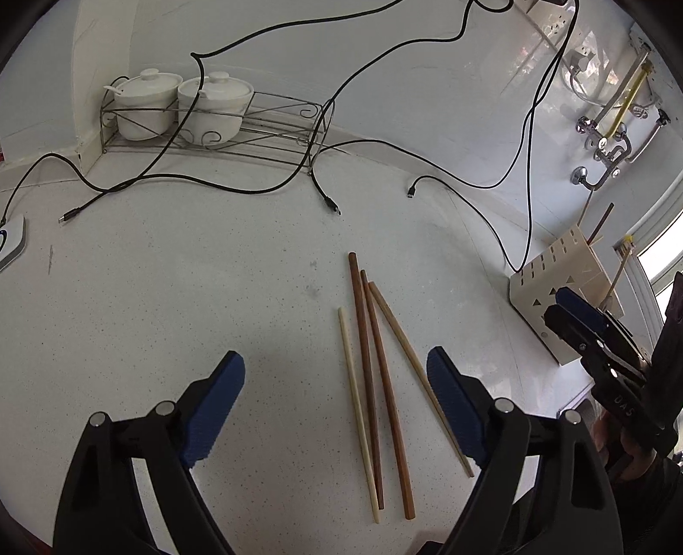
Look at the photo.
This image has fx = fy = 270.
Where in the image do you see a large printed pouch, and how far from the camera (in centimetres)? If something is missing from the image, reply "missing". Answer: missing
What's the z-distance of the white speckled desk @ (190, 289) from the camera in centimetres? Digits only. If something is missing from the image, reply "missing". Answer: 19.6
